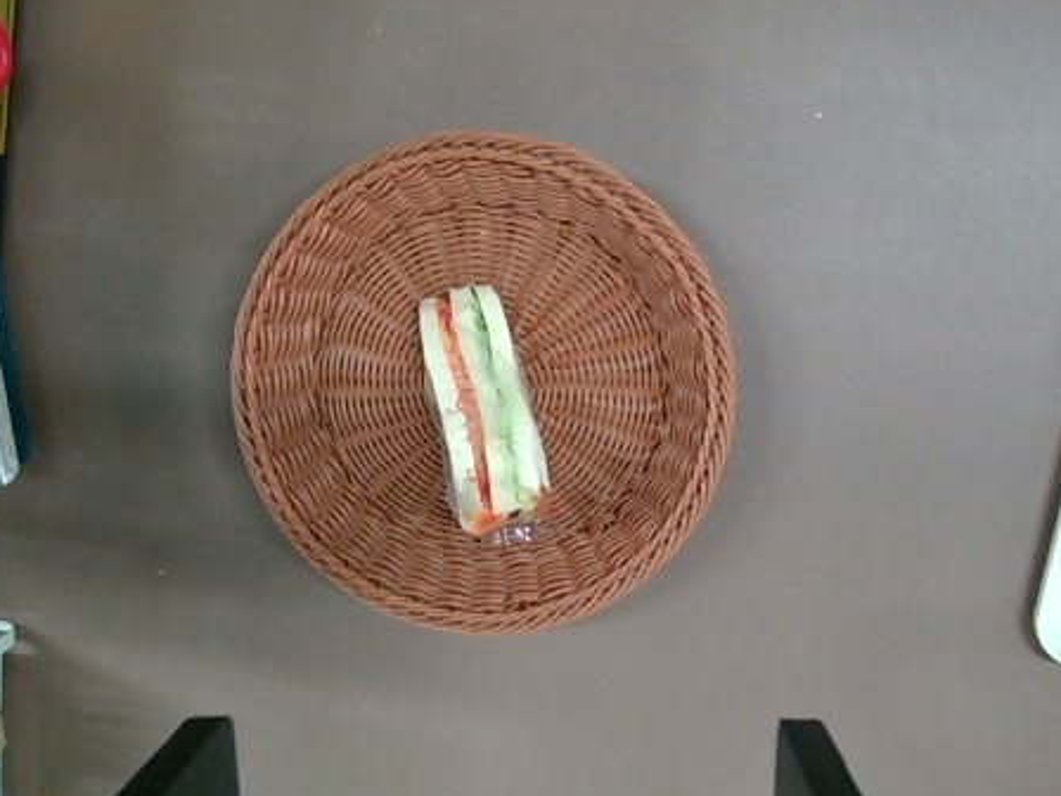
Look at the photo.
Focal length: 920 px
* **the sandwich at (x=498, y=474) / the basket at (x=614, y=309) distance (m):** 0.142
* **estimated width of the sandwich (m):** 0.048
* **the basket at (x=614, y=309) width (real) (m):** 0.293
